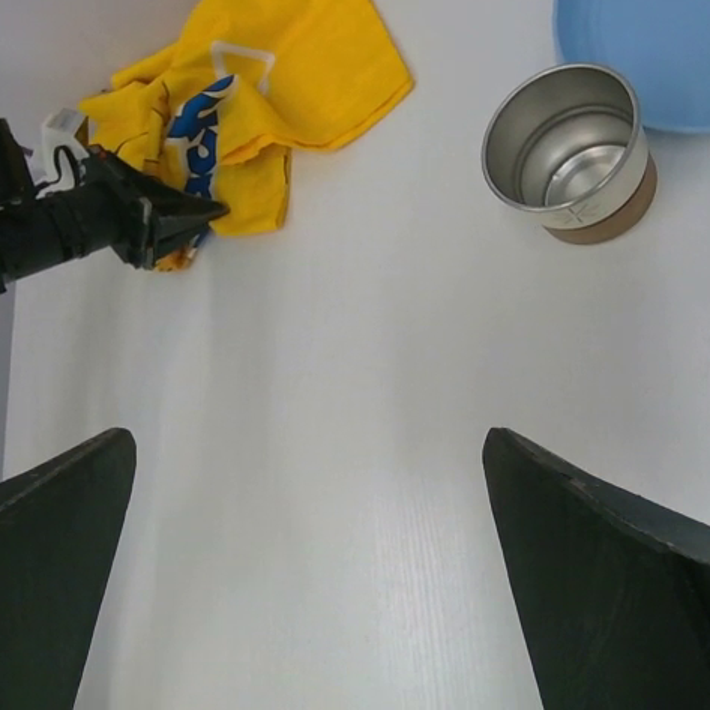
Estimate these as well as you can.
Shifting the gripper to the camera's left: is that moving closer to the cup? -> No
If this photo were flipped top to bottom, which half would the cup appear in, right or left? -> Right
